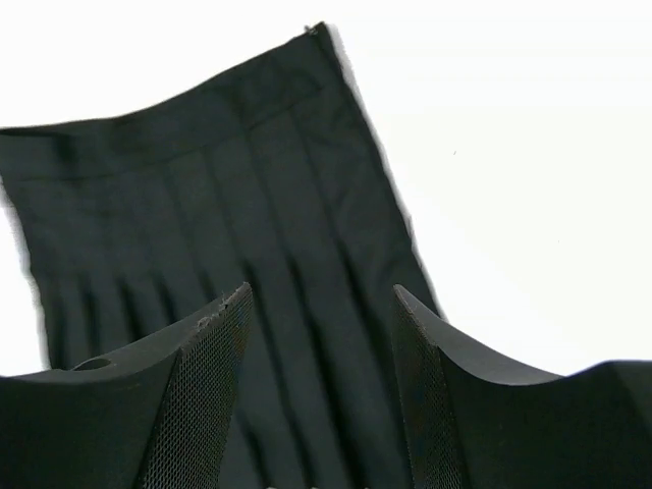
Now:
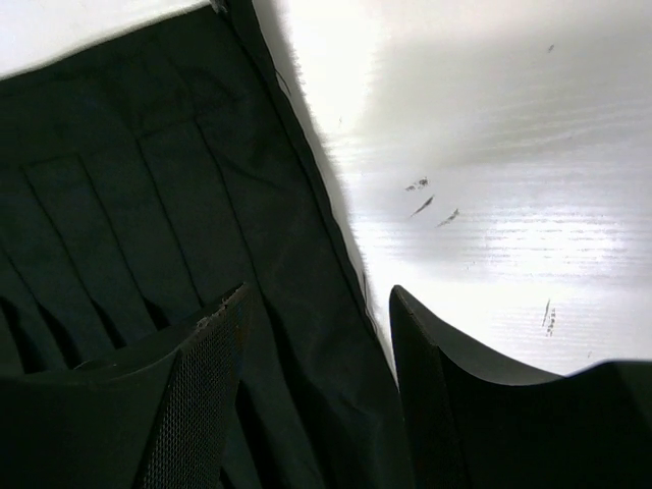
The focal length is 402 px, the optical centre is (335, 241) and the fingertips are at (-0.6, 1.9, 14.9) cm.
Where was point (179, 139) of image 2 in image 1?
[277, 125]
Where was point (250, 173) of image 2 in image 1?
[326, 142]
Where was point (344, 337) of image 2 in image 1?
[397, 264]
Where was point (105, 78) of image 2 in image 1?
[230, 92]
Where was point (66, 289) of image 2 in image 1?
[178, 258]
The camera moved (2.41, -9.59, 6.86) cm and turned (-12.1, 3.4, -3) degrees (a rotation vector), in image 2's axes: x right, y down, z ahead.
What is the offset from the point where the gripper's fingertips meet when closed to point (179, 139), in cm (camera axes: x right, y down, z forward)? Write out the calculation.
Same point in image 1: (277, 125)
Lens distortion: small
Corrected for the turn = (277, 125) rotated by (12.1, -3.4, 3) degrees = (255, 20)
Disparity in y = 20 - 139 = -119 px
Pixels from centre = 20 - 241 = -221 px
Depth = (focal length * move down - pixels from centre * move ahead) / disparity = (402 * (-9.59) - (-221) * 6.86) / (-119) = (-3855.18 - (-1516.06)) / (-119) = -2339.12 / (-119) = 19.7 cm
Right of the camera = (x - centre x) * depth / focal length = (179 - 335) * 19.7 / 402 = -7.6 cm
Down from the camera = (y - centre y) * depth / focal length = (139 - 241) * 19.7 / 402 = -5.0 cm
Offset = (right, down, depth) - fingertips = (-7.6, -5.0, 19.7) - (-0.6, 1.9, 14.9) = (-7.0, -6.9, 4.8) cm
Between the fingers? no
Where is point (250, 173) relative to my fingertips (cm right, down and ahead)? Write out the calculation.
Same point in image 1: (326, 142)
Lens distortion: small
Corrected for the turn = (326, 142) rotated by (12.1, -3.4, 3) degrees = (308, 44)
Disparity in y = 44 - 173 = -129 px
Pixels from centre = 44 - 241 = -197 px
Depth = (focal length * move down - pixels from centre * move ahead) / disparity = (402 * (-9.59) - (-197) * 6.86) / (-129) = (-3855.18 - (-1351.42)) / (-129) = -2503.76 / (-129) = 19.4 cm
Right of the camera = (x - centre x) * depth / focal length = (250 - 335) * 19.4 / 402 = -4.1 cm
Down from the camera = (y - centre y) * depth / focal length = (173 - 241) * 19.4 / 402 = -3.3 cm
Offset = (right, down, depth) - fingertips = (-4.1, -3.3, 19.4) - (-0.6, 1.9, 14.9) = (-3.5, -5.2, 4.5) cm
Between the fingers? no
